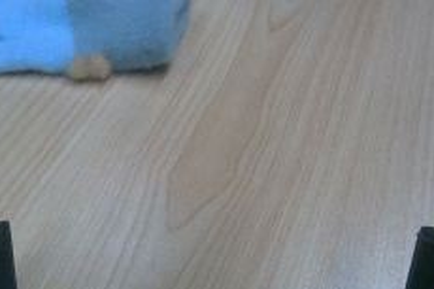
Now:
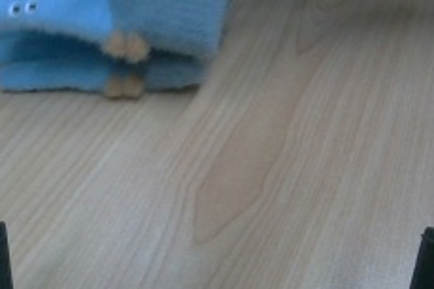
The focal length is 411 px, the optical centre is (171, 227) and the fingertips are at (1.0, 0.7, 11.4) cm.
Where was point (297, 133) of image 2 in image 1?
[271, 112]
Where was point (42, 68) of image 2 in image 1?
[3, 50]
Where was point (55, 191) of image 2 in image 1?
[20, 180]
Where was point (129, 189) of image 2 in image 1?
[97, 176]
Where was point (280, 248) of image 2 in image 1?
[256, 231]
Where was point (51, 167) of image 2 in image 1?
[15, 154]
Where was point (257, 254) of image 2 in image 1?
[233, 238]
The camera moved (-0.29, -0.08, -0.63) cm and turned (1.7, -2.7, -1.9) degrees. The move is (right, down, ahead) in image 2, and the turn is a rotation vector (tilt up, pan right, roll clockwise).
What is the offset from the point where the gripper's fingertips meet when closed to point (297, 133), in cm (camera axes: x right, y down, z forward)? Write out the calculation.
Same point in image 1: (271, 112)
Lens distortion: small
Corrected for the turn = (271, 112) rotated by (-1.7, 2.7, 1.9) degrees = (295, 127)
Shift in y = 127 - 133 = -6 px, too small to triangulate
Estimated depth ≈ 17.6 cm
Right of the camera = (x - centre x) * depth / focal length = (297 - 171) * 17.6 / 411 = 5.4 cm
Down from the camera = (y - centre y) * depth / focal length = (133 - 227) * 17.6 / 411 = -4.0 cm
Offset = (right, down, depth) - fingertips = (5.4, -4.0, 17.6) - (1.0, 0.7, 11.4) = (4.4, -4.7, 6.2) cm
If I closed now, would that point be between the fingertips? no
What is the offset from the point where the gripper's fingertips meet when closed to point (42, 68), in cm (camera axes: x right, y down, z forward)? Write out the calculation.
Same point in image 1: (3, 50)
Lens distortion: small
Corrected for the turn = (3, 50) rotated by (-1.7, 2.7, 1.9) degrees = (33, 62)
Shift in x = 33 - 42 = -9 px, too small to triangulate
Estimated depth ≈ 20.0 cm
Right of the camera = (x - centre x) * depth / focal length = (42 - 171) * 20.0 / 411 = -6.3 cm
Down from the camera = (y - centre y) * depth / focal length = (68 - 227) * 20.0 / 411 = -7.7 cm
Offset = (right, down, depth) - fingertips = (-6.3, -7.7, 20.0) - (1.0, 0.7, 11.4) = (-7.3, -8.4, 8.6) cm
If I closed now, would that point be between the fingertips? no
